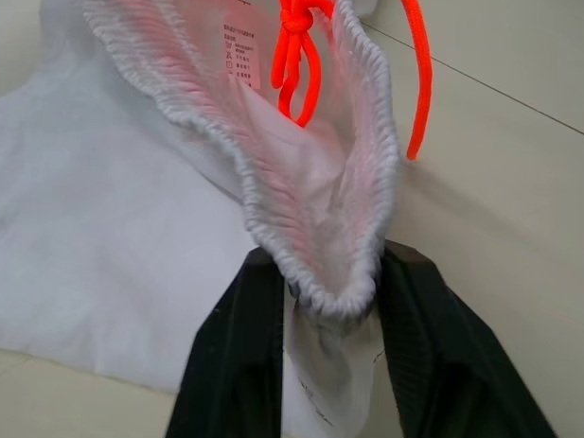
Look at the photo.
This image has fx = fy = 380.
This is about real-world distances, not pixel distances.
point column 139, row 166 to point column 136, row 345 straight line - 0.096 m
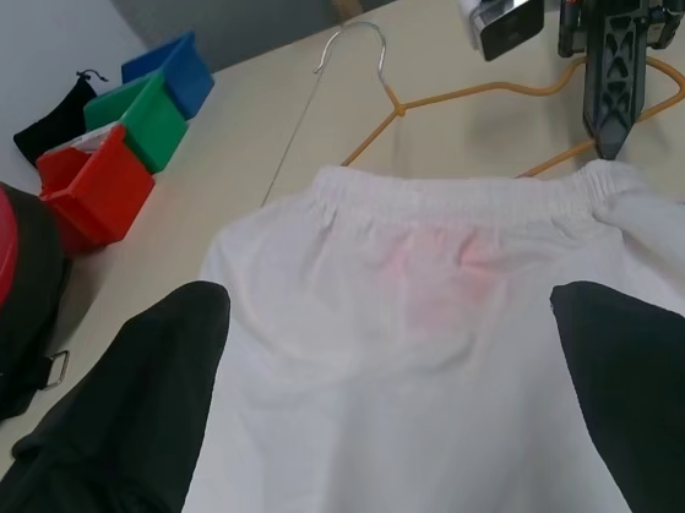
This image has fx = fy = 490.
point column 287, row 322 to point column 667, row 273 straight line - 0.204 m
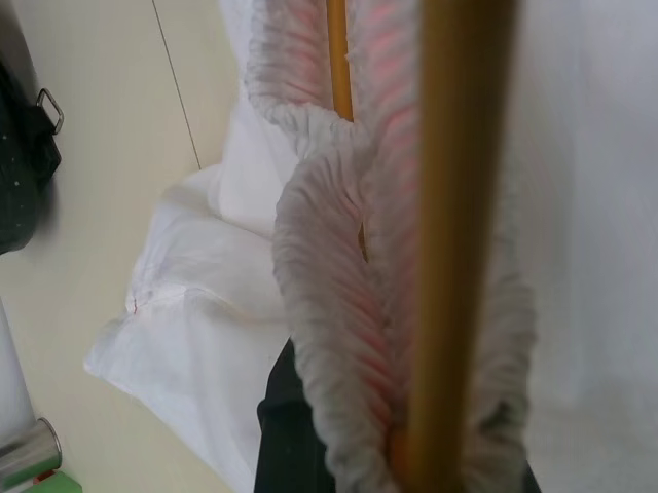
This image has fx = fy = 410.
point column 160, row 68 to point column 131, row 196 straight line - 0.091 m
